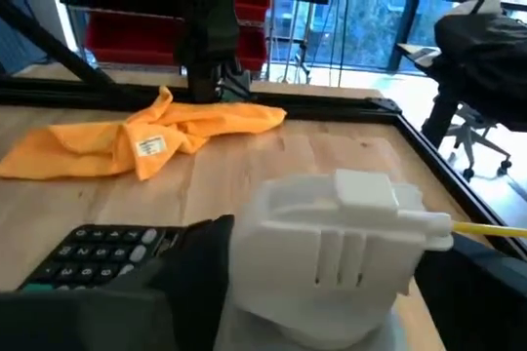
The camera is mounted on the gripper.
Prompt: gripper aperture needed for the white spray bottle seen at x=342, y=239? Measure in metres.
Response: 0.048 metres

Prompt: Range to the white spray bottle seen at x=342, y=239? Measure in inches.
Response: 3.0 inches

